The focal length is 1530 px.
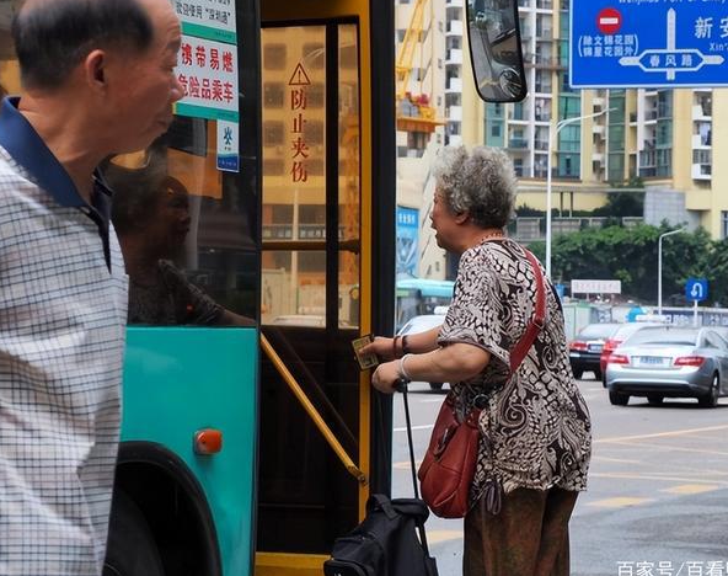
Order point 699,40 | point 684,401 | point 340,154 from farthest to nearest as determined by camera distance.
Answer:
1. point 684,401
2. point 699,40
3. point 340,154

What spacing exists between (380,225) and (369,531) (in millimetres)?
1203

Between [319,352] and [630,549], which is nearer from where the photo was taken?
[319,352]

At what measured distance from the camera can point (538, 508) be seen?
14.2 ft

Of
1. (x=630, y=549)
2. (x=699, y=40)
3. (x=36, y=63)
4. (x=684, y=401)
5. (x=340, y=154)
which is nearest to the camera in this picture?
(x=36, y=63)

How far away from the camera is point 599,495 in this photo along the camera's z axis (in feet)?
41.6

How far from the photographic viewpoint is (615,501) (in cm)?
1220

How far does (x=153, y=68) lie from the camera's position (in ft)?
6.53

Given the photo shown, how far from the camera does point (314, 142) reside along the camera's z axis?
5259 millimetres

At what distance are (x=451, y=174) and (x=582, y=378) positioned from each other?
36.1m

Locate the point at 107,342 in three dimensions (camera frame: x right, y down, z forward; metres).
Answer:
(-0.33, 0.07, 1.96)

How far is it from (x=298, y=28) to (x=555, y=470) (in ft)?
6.07

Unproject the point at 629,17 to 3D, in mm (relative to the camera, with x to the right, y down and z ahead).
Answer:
(3444, -3508, 19827)

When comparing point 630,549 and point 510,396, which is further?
point 630,549

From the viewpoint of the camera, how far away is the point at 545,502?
4.37 meters

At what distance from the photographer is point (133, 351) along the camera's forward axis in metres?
3.56

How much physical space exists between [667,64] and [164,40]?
1851 cm

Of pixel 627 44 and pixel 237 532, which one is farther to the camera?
pixel 627 44

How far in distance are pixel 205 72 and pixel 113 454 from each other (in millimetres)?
2018

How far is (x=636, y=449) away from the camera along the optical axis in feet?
57.3

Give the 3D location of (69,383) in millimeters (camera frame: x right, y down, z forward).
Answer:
(-362, 117, 1877)

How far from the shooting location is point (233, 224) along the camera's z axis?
398cm

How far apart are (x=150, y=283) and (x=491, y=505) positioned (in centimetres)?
121
